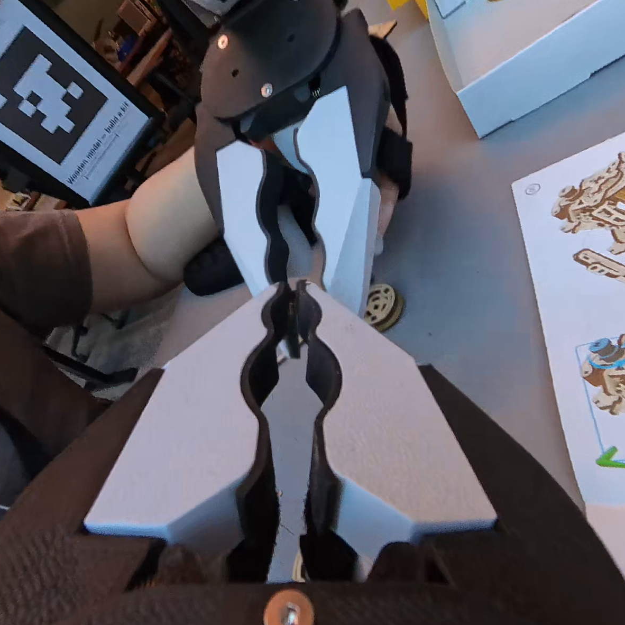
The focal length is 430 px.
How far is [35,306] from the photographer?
374mm

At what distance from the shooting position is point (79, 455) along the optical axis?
0.073m

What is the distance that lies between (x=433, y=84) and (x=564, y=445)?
27.9 centimetres

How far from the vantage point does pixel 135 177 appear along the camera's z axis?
84.8 centimetres

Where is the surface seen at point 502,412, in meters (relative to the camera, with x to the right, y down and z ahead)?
(0.071, 0.038, 0.164)

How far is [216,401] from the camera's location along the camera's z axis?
0.280ft

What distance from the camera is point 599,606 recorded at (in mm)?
55

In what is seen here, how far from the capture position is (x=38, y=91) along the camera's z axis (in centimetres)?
70.7

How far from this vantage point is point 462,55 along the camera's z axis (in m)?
0.317

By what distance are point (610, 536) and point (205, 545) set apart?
11.9 cm

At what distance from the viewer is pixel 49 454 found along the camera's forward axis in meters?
0.309

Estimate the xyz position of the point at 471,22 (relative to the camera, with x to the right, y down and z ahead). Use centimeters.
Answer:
(11.8, -21.8, 33.2)

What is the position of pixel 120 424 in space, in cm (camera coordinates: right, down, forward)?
(-3.7, 2.1, 7.9)

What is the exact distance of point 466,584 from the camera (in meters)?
0.057

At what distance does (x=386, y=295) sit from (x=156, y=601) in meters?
0.192
